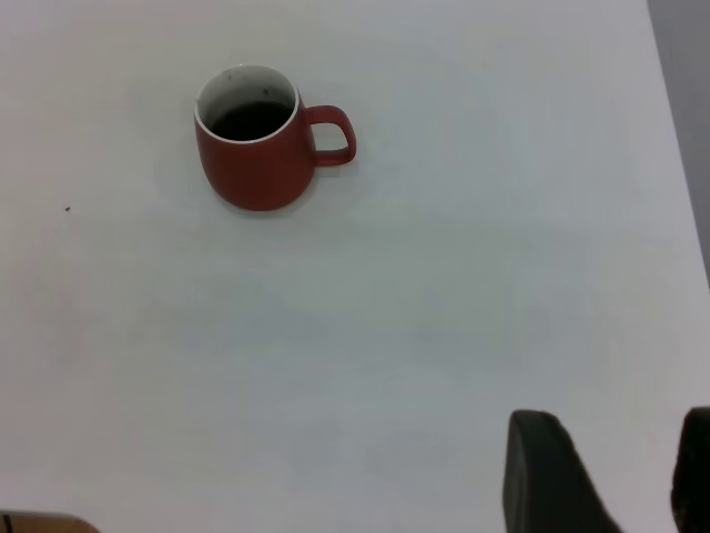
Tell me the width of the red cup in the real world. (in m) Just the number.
0.097
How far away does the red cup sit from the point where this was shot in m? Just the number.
0.480
